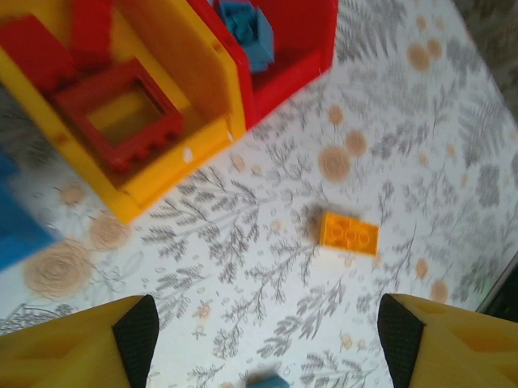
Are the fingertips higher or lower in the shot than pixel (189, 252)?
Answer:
Lower
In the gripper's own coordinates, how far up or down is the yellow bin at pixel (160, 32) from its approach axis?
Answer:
Up by 7.9cm
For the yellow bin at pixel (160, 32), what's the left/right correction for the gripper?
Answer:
Left by 7.9cm
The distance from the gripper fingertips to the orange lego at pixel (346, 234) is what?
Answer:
22.1cm
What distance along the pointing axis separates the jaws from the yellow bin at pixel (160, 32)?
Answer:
19.6cm
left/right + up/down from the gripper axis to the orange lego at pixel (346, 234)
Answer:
Right by 7.8cm / down by 9.3cm
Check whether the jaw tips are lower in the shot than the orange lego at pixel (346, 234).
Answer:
Yes
